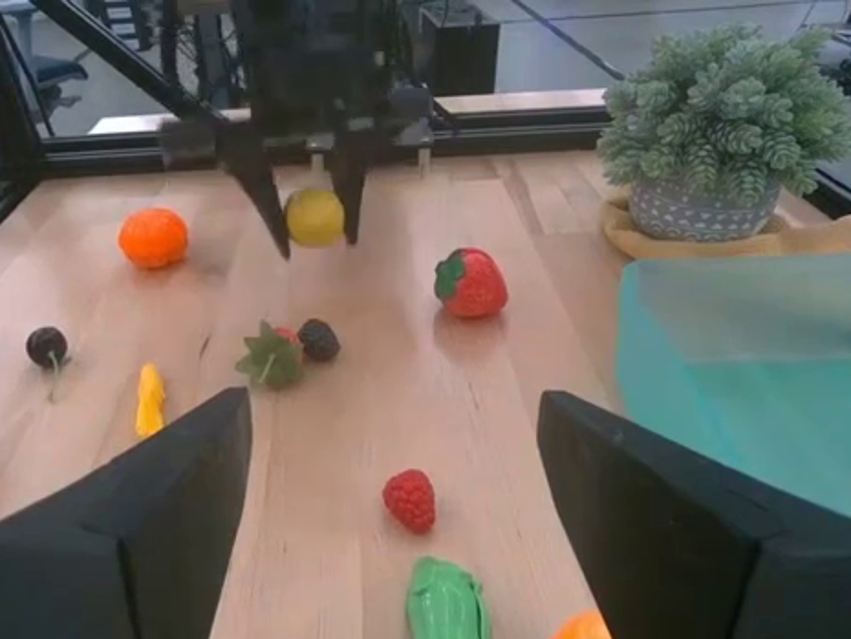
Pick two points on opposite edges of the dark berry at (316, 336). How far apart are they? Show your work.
Real span: about 2.9 cm
Opposite edges: (308, 319), (329, 362)
Span in pixels = sqrt((329 - 308)^2 + (362 - 319)^2) = 48 px
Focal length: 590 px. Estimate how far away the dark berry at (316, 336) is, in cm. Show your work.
Distance from the camera = focal length * real span / span in pixels = 590 * 2.9 / 48 = 35.6 cm
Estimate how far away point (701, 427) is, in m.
0.24
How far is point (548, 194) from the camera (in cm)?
53.1
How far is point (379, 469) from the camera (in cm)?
30.2
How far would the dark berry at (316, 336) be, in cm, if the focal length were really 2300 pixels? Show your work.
Distance from the camera = focal length * real span / span in pixels = 2300 * 2.9 / 48 = 139.0 cm
